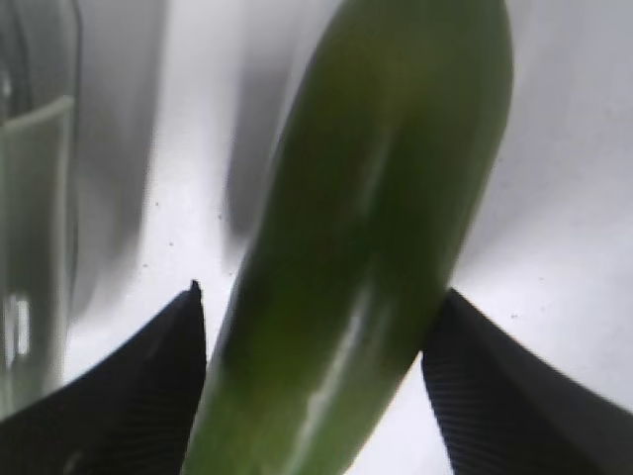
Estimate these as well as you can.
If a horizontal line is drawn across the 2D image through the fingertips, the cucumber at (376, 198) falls above it.
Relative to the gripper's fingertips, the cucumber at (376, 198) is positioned 1 cm to the right, 4 cm up and 1 cm back.
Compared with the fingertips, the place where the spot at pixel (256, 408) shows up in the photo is lower.
